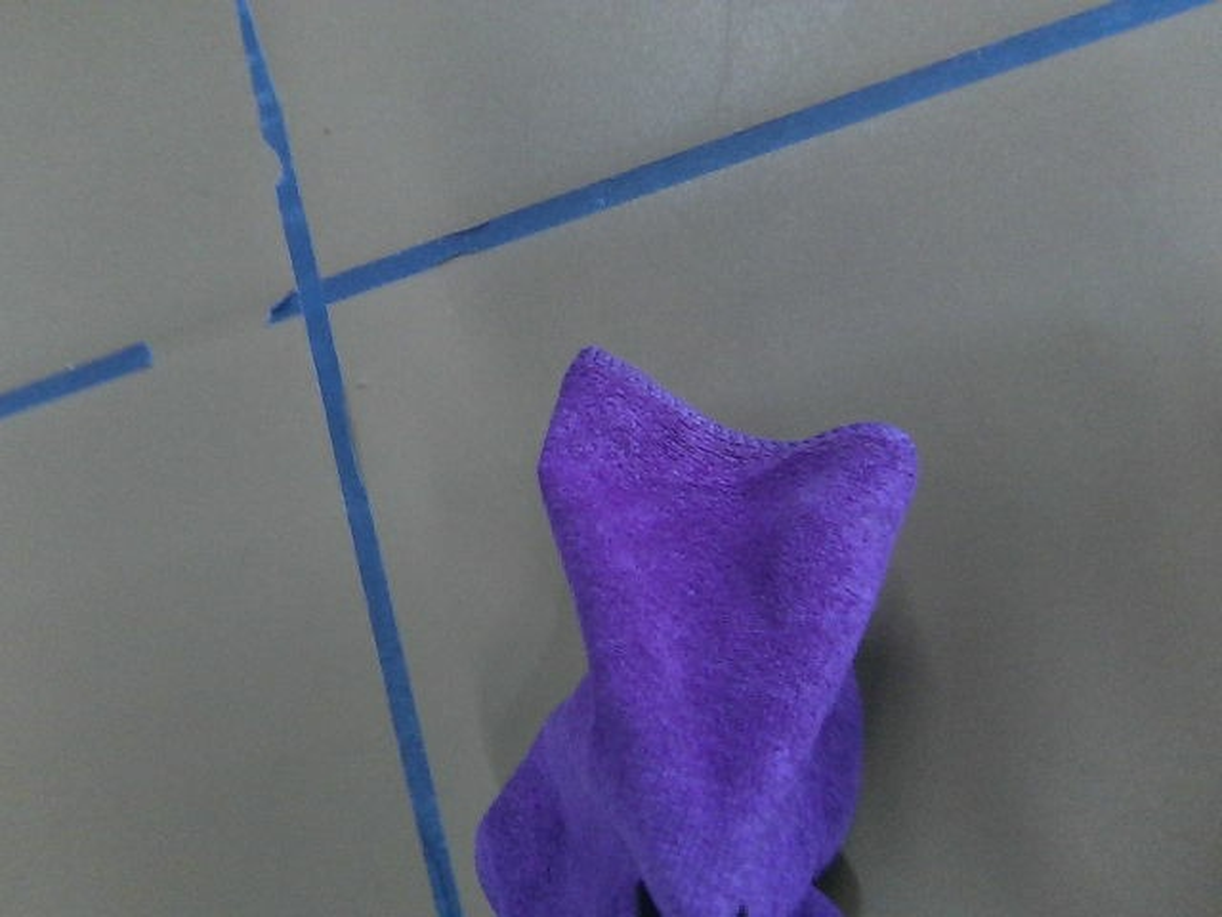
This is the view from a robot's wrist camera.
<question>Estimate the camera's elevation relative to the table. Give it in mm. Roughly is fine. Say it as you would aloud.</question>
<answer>two hundred ninety-two millimetres</answer>
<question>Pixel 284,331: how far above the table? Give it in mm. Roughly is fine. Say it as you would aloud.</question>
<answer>zero millimetres</answer>
